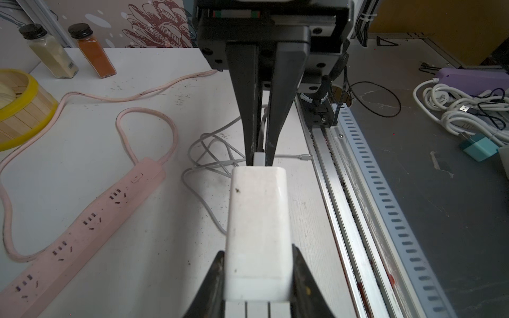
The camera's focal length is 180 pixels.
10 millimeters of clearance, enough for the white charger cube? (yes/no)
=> no
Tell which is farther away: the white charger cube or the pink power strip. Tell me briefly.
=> That would be the pink power strip.
